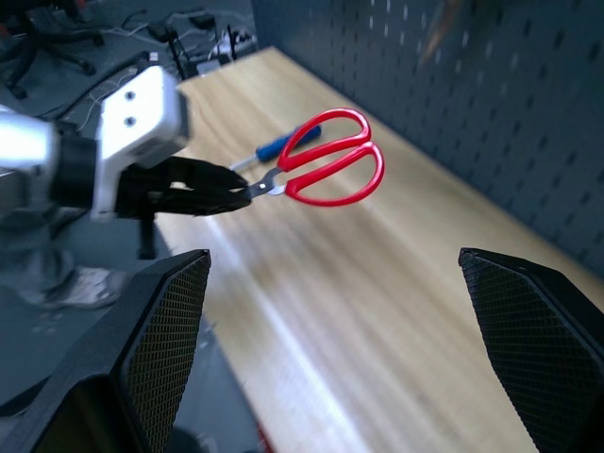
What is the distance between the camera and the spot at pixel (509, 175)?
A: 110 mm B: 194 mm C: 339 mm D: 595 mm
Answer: C
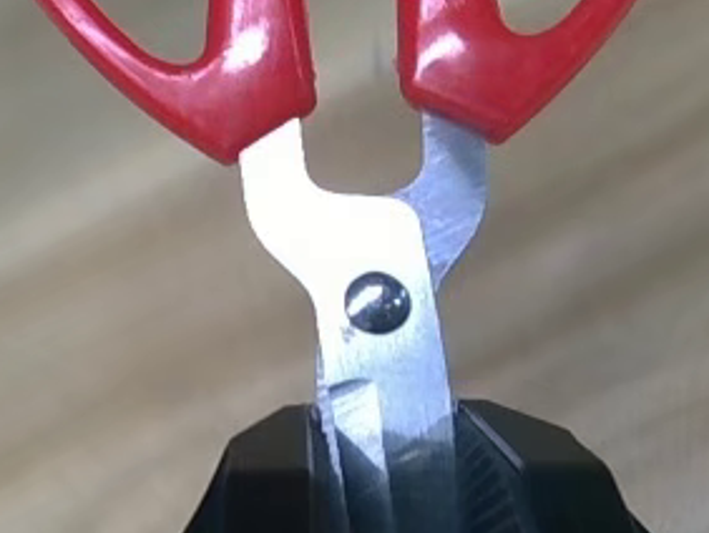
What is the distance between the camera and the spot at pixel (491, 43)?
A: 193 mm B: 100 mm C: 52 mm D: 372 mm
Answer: B
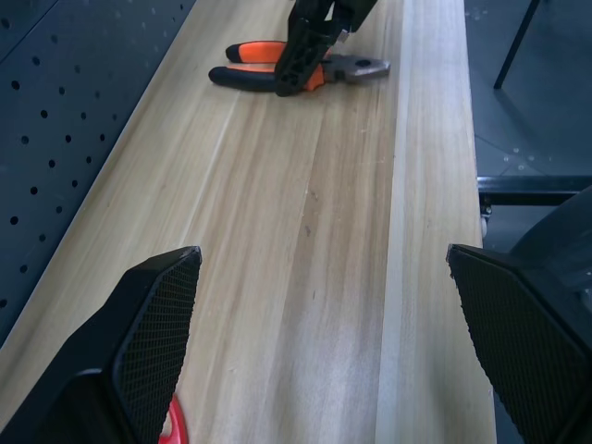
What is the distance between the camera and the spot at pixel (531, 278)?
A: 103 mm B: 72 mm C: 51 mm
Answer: B
